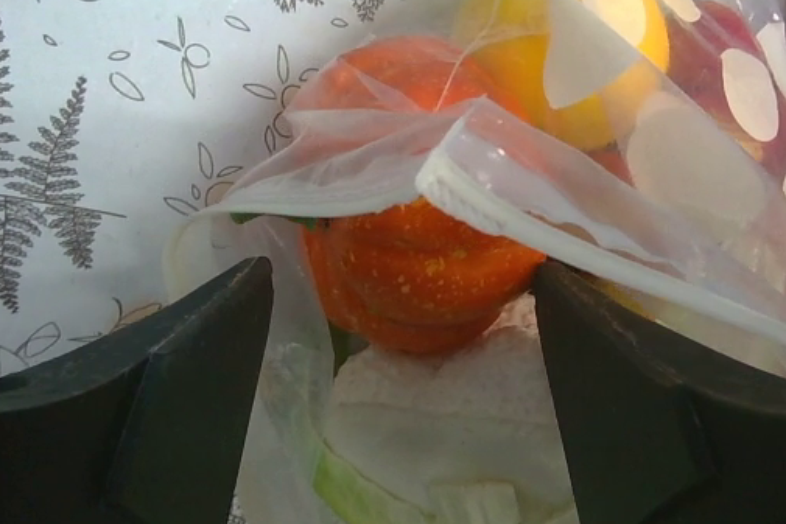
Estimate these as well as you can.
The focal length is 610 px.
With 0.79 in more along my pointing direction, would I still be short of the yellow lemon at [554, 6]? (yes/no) yes
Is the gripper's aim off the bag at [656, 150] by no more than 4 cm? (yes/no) no
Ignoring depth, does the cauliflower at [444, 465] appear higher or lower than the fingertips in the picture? lower
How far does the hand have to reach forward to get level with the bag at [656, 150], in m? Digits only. 0.023
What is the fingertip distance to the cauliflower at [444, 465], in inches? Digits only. 1.8
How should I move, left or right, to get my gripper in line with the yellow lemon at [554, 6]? right
